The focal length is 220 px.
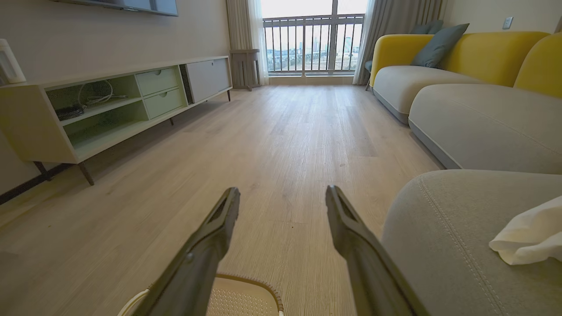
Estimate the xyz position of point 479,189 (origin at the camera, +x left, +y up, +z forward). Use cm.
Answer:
(-35.3, -5.7, 37.6)

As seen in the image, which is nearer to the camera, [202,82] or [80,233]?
[80,233]

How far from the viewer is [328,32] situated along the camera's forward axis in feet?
11.728

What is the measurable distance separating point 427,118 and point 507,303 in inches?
49.92

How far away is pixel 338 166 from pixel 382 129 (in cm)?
71.5

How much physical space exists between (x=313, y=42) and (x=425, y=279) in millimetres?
3990

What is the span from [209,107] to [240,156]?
145.6 centimetres

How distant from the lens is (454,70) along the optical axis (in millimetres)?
1916

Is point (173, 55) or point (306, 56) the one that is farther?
point (306, 56)

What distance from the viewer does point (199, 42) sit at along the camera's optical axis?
265.3cm

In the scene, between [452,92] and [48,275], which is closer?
[48,275]

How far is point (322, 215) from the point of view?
868 millimetres

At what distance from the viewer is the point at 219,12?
10.303 feet

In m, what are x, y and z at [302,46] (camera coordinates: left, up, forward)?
(-0.376, 1.915, 3.729)

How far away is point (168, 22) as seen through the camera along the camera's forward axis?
6.919 feet

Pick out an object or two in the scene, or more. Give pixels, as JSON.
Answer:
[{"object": "barred balcony window", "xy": [311, 44]}]

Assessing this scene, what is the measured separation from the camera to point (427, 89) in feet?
4.356

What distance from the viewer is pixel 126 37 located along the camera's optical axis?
1.657 m
